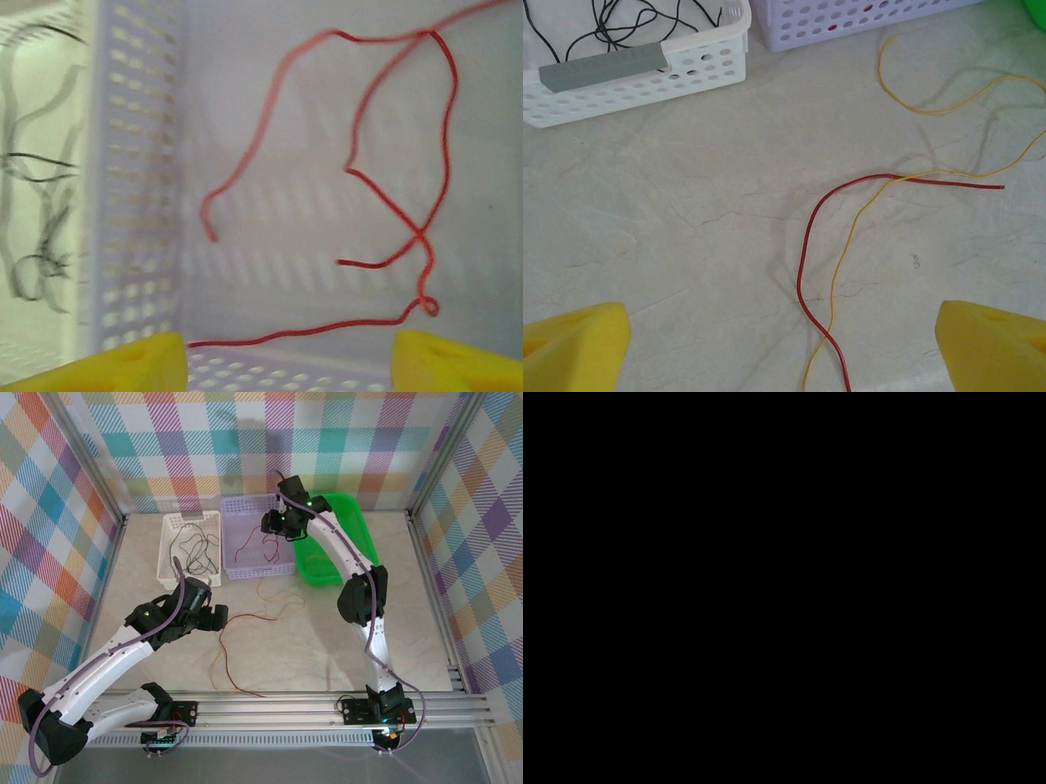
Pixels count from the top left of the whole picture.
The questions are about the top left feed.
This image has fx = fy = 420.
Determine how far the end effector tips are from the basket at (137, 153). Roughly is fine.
21 centimeters
